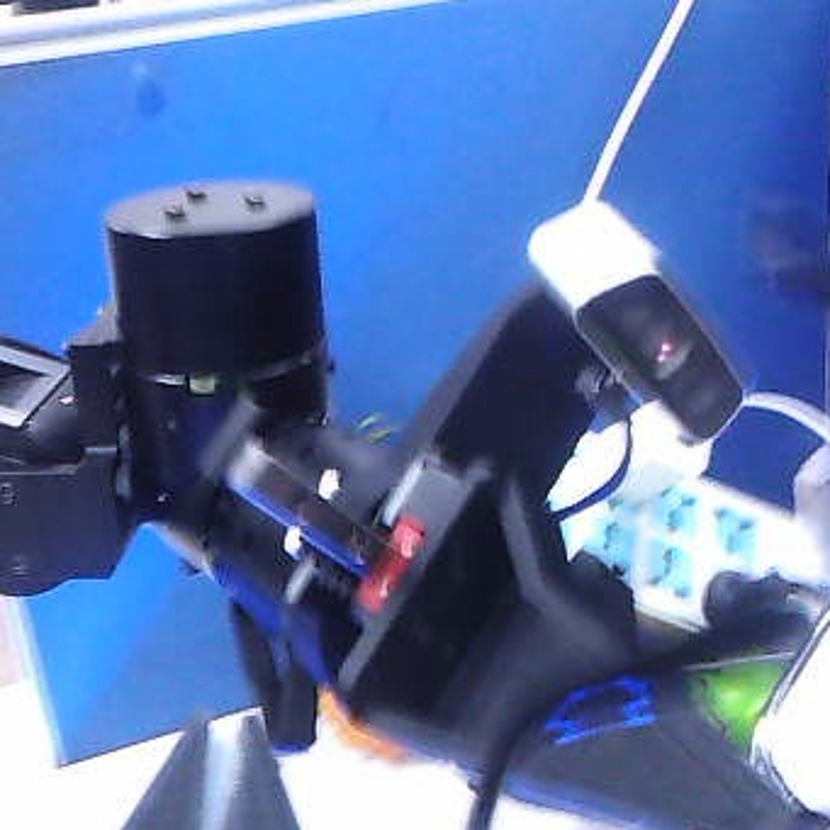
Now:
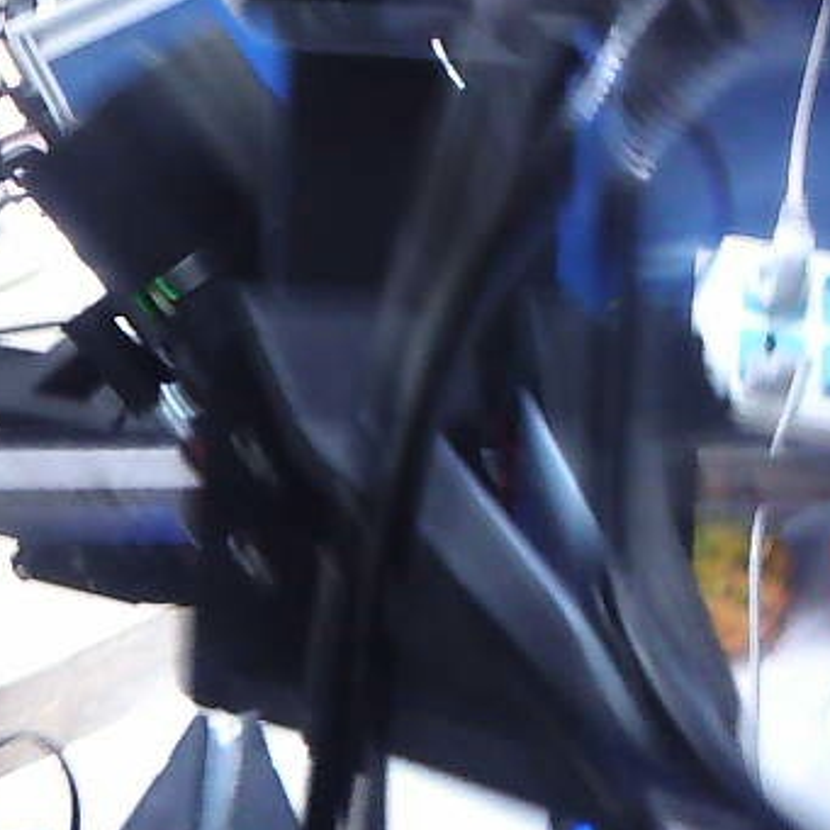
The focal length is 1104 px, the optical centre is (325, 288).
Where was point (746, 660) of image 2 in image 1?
[407, 762]
